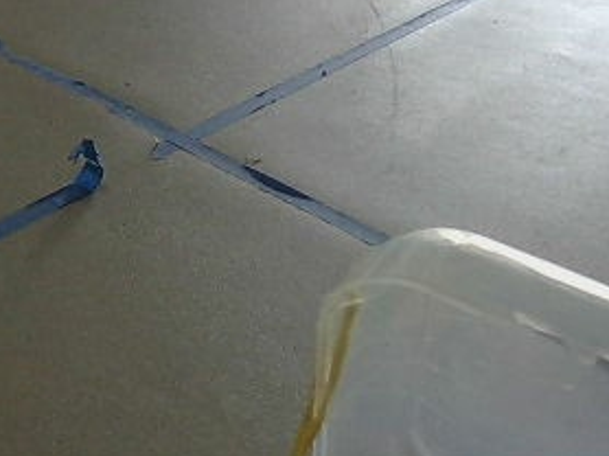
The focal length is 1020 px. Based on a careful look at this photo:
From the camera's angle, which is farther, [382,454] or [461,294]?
[382,454]

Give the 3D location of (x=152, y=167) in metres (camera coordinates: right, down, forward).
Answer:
(-0.069, -0.027, 0.464)

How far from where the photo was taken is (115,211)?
43.3 cm

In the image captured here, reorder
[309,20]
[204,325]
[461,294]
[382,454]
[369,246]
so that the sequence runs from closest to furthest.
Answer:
[461,294] → [382,454] → [204,325] → [369,246] → [309,20]

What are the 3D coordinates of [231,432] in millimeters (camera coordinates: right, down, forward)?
(-24, 67, 336)

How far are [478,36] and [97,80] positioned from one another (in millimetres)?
244

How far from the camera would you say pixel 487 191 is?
1.574ft

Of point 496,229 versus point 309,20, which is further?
point 309,20

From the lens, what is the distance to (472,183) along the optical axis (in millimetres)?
484

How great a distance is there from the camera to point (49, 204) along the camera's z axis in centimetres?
43.1

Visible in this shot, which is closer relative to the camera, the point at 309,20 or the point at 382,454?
the point at 382,454

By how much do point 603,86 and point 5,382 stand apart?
0.39 meters

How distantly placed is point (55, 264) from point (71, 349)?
50 millimetres

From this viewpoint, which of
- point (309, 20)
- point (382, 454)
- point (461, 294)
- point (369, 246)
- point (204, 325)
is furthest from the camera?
point (309, 20)

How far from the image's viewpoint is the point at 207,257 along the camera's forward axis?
1.352 feet

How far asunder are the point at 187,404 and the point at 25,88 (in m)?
0.24

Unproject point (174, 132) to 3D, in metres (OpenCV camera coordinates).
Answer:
(-0.063, -0.046, 0.493)

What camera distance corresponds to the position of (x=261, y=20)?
2.024 ft

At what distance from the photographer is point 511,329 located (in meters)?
0.21

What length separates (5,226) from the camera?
41.6 cm

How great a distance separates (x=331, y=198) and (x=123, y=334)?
0.13 m

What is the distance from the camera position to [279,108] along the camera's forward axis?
526 millimetres

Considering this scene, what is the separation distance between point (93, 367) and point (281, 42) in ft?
0.96
